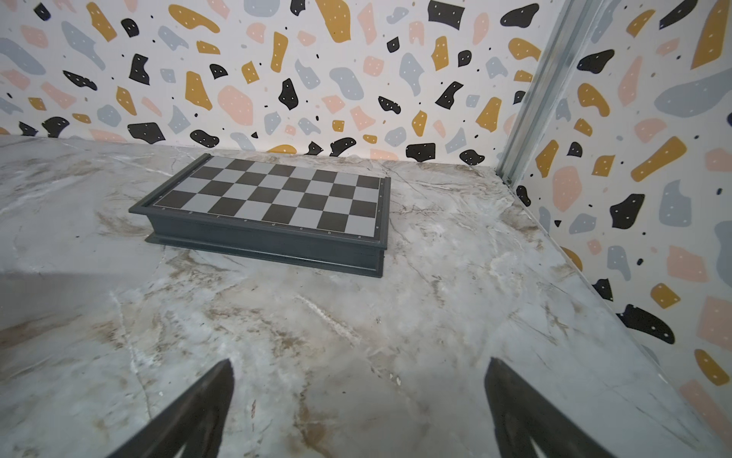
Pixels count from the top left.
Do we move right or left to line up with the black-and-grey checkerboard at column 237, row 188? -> From what I can see, left.
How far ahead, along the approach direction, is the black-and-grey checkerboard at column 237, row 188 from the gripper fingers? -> About 20.9 cm.
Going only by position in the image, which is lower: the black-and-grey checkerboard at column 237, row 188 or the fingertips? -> In the image, the fingertips appear lower than the black-and-grey checkerboard at column 237, row 188.
